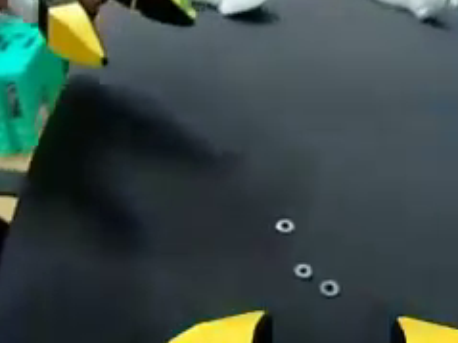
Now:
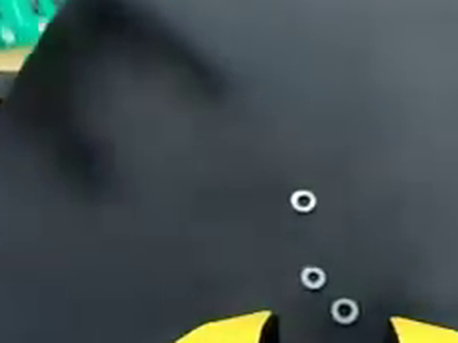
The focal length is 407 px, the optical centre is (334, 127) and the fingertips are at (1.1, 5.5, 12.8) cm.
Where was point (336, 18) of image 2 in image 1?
[281, 106]
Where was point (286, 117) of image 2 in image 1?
[257, 178]
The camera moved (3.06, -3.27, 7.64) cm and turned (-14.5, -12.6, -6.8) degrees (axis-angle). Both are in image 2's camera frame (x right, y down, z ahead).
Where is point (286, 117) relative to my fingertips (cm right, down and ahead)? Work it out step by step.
Match in image 1: (257, 178)
Lens distortion: small
With the camera's turn undone = (257, 178) rotated by (14.5, 12.6, 6.8) degrees = (348, 70)
Shift in x = 348 - 286 = 62 px
Pixels from centre = 348 - 334 = 14 px
Depth = (focal length * move right - pixels from centre * move ahead) / shift = (407 * 3.06 - 14 * 7.64) / 62 = (1245.42 - 106.96) / 62 = 1138.46 / 62 = 18.4 cm
Right of the camera = (x - centre x) * depth / focal length = (286 - 334) * 18.4 / 407 = -2.2 cm
Down from the camera = (y - centre y) * depth / focal length = (117 - 127) * 18.4 / 407 = -0.5 cm
From the fingertips = (right, down, depth) - fingertips = (-2.2, -0.5, 18.4) - (1.1, 5.5, 12.8) = (-3.3, -6.0, 5.6) cm
If I closed now, would that point be between the fingertips? no
